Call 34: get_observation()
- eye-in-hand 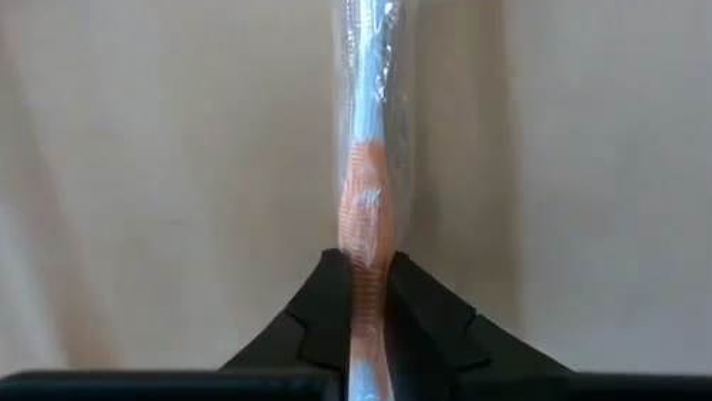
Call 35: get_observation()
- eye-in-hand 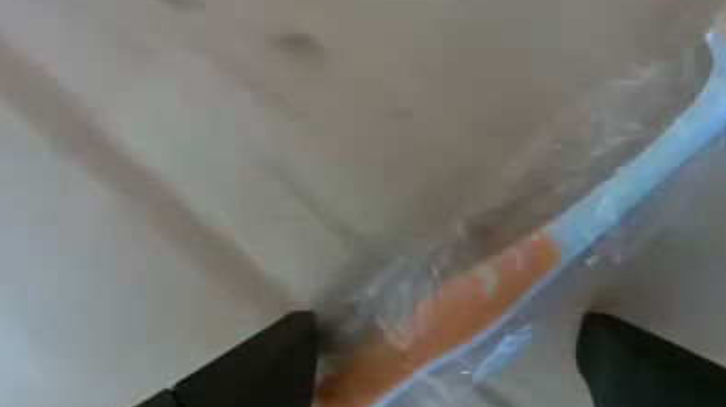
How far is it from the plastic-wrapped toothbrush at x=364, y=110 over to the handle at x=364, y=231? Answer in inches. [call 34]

1.0 inches.

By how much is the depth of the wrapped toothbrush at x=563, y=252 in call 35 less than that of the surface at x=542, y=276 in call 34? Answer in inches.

0.8 inches.

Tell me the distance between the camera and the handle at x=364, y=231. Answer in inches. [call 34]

3.9 inches.

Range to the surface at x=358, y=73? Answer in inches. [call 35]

4.0 inches.

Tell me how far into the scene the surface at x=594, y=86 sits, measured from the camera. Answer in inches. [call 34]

4.5 inches.

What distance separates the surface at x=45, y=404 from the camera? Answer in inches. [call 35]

4.6 inches.

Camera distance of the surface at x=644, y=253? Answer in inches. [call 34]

4.7 inches.

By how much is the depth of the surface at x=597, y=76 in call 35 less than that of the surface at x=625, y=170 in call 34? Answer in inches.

0.8 inches.

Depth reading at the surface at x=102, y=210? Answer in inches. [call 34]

4.3 inches.

